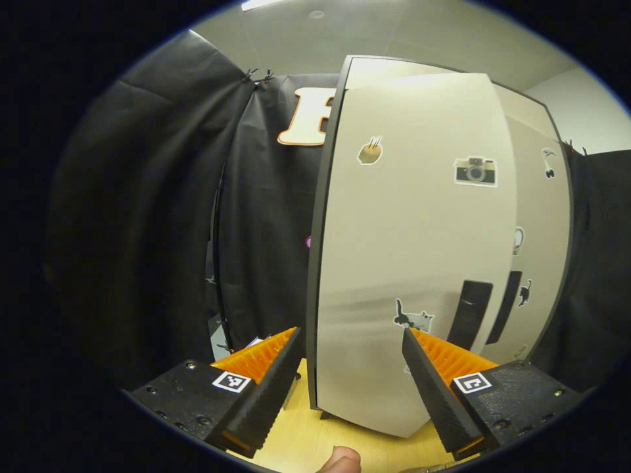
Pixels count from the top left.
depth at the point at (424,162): 0.218 meters.
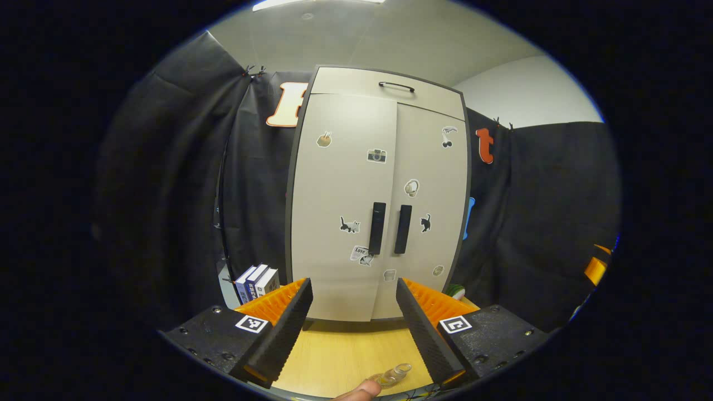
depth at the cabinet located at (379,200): 0.416 meters.
